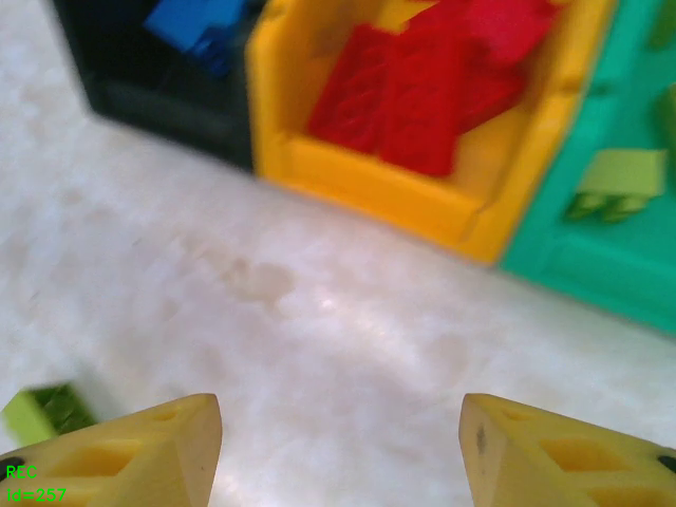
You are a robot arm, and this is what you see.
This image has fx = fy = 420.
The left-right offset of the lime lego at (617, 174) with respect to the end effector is 4.5 inches to the right.
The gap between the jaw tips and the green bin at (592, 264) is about 4.6 inches.
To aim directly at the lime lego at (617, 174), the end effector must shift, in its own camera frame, up.
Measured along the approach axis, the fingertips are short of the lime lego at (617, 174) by 3.8 inches.
